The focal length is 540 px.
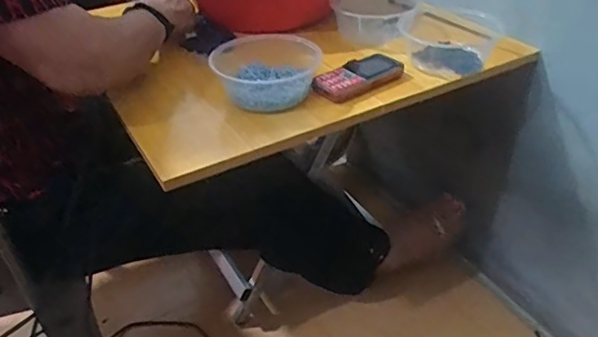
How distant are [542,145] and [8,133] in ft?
2.489

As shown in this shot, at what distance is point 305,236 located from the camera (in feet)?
3.149

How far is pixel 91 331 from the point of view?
692 mm

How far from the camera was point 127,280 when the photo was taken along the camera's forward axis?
1.113 meters

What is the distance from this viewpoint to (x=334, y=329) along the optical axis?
97.1 cm

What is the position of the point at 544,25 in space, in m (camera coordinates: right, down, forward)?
(0.349, -0.203, 0.765)

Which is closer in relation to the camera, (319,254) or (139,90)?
(139,90)

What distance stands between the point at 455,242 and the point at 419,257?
0.080m

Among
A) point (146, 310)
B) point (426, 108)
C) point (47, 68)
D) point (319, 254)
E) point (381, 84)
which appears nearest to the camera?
point (47, 68)

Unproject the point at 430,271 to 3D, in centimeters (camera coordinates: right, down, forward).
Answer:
(26.0, 20.4, 105.9)

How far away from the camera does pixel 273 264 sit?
0.960 metres

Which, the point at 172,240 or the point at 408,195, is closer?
the point at 172,240

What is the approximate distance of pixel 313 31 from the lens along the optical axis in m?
0.885

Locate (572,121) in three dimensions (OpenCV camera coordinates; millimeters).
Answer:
(393, -67, 772)

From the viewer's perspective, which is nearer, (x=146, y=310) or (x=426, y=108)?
(x=146, y=310)

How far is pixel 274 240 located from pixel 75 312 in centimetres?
36.2

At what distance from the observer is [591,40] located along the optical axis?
715 mm

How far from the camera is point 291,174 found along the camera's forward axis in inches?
35.09

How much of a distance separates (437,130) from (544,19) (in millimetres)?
489

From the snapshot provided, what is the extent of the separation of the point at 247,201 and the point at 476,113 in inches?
21.71

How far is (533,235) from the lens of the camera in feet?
2.989

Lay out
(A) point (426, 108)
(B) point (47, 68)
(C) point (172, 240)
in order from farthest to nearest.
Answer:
1. (A) point (426, 108)
2. (C) point (172, 240)
3. (B) point (47, 68)

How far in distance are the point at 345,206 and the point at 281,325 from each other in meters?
0.253
